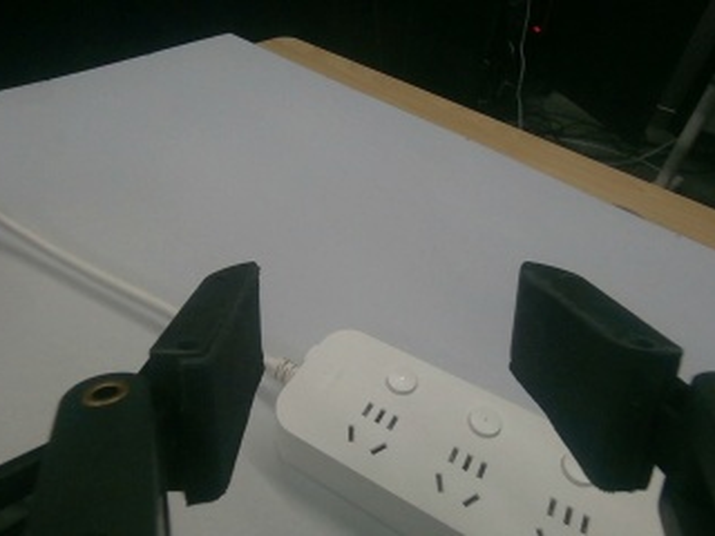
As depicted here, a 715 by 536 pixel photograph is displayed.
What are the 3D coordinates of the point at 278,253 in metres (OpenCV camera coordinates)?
(-0.056, -0.010, 0.340)

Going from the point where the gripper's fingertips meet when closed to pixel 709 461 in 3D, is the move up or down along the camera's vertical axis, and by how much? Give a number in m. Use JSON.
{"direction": "down", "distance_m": 0.017}

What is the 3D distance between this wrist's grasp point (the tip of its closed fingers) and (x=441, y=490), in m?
0.122

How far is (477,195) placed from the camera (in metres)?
0.406

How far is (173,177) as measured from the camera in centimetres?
40.0

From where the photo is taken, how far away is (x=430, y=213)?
0.384 m

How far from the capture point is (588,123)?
1.968 metres

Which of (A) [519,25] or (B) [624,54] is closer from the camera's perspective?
(B) [624,54]

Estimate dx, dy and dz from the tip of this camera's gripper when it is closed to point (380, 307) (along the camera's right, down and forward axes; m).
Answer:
(0.011, 0.018, 0.197)

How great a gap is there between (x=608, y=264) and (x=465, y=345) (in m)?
0.140

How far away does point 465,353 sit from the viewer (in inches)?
11.34

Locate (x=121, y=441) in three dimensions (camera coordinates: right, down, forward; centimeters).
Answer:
(-2.8, 2.0, 5.6)

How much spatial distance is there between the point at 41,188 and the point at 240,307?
38.1cm

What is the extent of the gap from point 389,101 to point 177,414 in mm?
528

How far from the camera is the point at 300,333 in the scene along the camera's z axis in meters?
0.289

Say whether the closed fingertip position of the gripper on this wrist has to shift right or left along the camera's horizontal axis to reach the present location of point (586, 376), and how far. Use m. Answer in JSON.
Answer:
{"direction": "right", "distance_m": 0.034}

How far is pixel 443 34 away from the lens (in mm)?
1621

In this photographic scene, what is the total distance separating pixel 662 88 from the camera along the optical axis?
1581 millimetres

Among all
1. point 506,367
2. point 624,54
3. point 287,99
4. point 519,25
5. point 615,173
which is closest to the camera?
point 506,367

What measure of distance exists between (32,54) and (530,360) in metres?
0.776

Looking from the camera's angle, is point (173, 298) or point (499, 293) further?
point (499, 293)

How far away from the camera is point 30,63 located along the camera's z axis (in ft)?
2.070

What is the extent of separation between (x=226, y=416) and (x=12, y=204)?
1.256 ft

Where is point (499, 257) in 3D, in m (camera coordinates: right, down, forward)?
(0.101, -0.007, 0.352)

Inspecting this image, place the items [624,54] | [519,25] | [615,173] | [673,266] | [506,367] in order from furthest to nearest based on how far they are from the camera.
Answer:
[519,25] → [624,54] → [615,173] → [673,266] → [506,367]

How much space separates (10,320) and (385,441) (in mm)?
234

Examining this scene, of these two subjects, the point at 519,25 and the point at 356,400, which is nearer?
the point at 356,400
